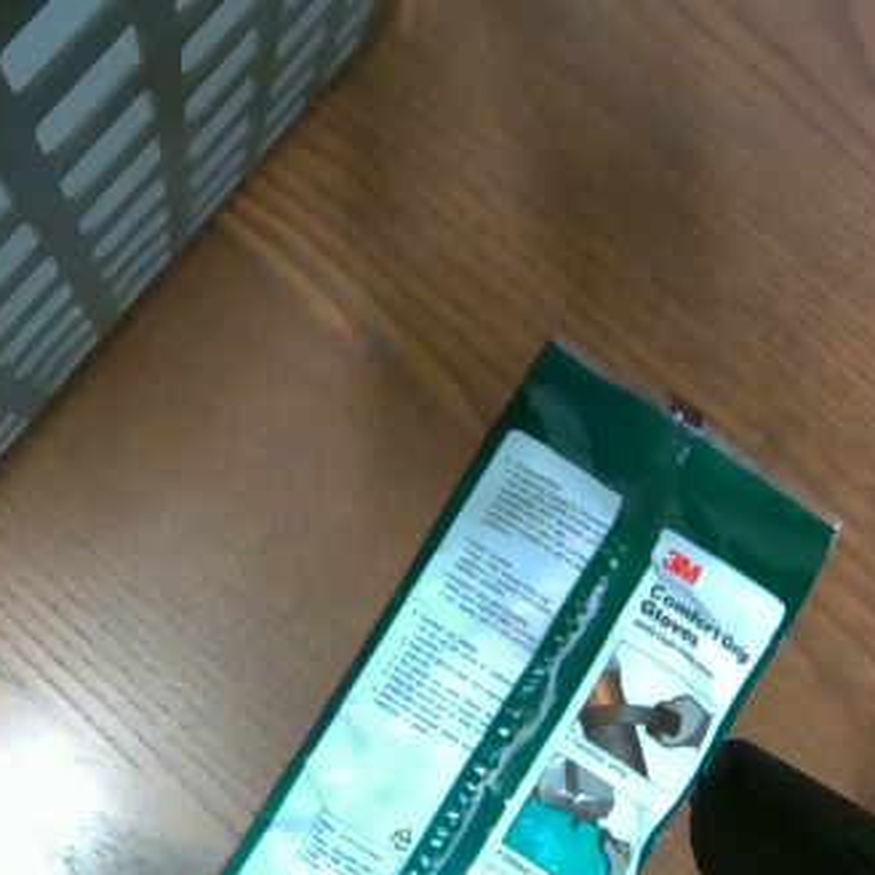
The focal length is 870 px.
the packet at pixel <590, 612> L/R	right
TCP to the packet at pixel <590, 612> along tool axis	8.0 inches
